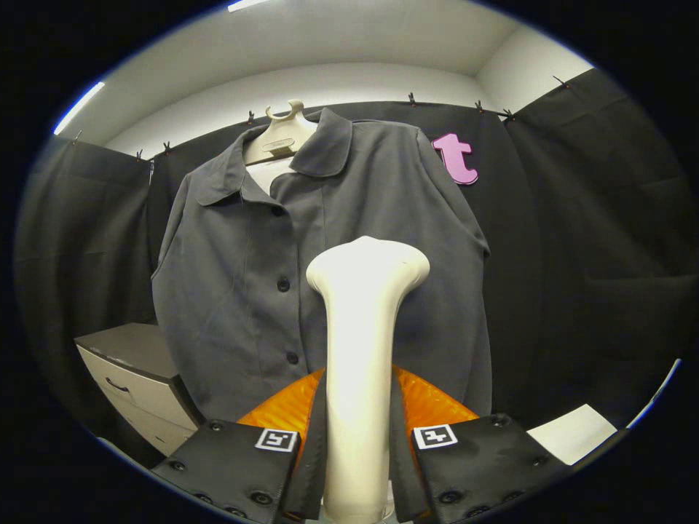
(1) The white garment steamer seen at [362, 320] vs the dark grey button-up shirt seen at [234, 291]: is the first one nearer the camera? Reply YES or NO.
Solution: YES.
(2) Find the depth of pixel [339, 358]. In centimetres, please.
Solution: 11.1 cm or so.
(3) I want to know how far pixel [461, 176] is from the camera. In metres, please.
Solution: It's about 0.824 m away.
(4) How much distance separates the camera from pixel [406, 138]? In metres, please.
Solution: Roughly 0.275 m from the viewpoint.
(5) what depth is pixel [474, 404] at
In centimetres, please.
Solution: 24.8 cm.
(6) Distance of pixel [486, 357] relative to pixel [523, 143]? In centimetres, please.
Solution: Roughly 116.8 cm.
